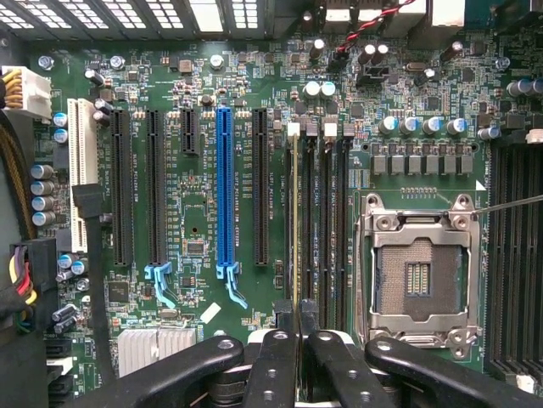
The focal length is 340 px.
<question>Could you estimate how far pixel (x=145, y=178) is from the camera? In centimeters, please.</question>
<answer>20.0 cm</answer>
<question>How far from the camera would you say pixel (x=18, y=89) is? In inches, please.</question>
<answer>6.8 in</answer>
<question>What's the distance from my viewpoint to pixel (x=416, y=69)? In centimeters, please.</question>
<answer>19.7 cm</answer>
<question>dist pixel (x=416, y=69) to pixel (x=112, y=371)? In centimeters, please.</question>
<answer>25.8 cm</answer>
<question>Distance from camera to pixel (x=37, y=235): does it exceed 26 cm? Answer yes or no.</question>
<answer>No</answer>
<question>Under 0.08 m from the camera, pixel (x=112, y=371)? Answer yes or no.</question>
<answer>No</answer>
